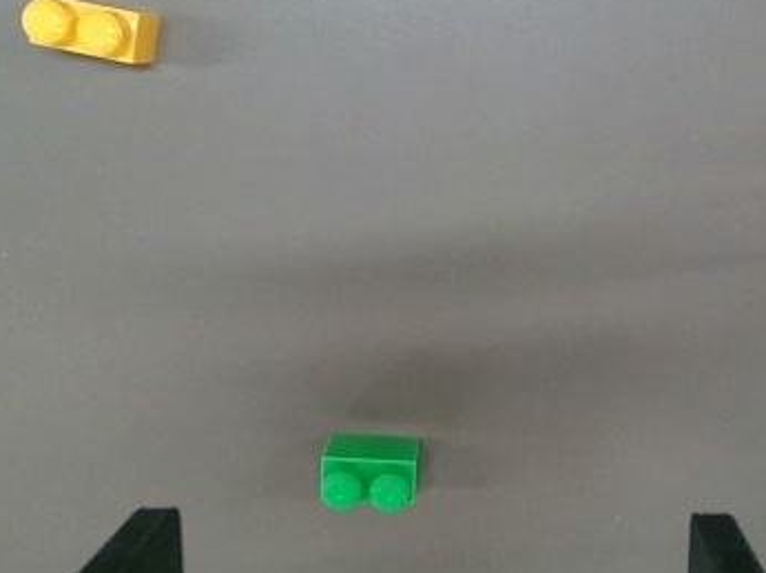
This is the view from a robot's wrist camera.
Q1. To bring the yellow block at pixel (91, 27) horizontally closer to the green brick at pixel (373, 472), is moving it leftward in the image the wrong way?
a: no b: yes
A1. b

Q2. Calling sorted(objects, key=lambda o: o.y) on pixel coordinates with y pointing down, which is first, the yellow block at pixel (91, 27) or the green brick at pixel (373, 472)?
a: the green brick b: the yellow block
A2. b

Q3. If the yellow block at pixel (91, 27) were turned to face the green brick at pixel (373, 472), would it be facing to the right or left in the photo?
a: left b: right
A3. b

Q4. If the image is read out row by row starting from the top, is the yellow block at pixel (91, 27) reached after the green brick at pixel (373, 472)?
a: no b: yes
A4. a

